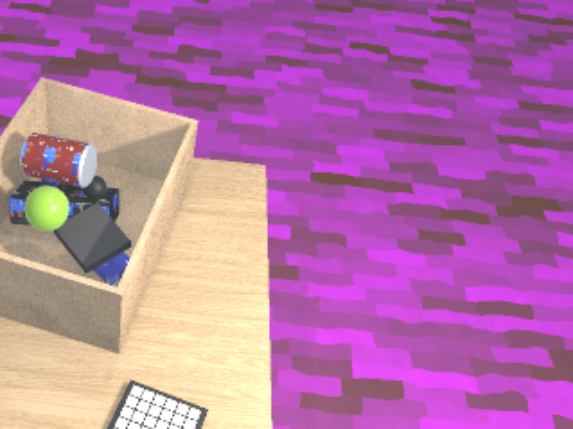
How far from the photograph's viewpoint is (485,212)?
9.202ft

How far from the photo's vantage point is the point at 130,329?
3.822 feet

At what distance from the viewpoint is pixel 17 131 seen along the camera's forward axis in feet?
3.927

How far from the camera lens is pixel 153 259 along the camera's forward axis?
47.77 inches

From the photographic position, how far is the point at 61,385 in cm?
107.5

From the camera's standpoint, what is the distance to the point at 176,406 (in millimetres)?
1080

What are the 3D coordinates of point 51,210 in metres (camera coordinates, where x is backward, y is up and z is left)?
(-1.085, 0.006, 0.368)

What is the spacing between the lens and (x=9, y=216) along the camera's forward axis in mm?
1259

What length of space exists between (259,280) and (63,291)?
0.379 metres

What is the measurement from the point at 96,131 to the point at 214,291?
1.256ft

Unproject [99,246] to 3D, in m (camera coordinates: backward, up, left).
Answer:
(-1.131, -0.052, 0.302)

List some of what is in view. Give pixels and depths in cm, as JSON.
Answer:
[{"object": "can", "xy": [58, 160], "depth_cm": 112.7}]

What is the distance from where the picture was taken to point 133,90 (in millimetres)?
2870
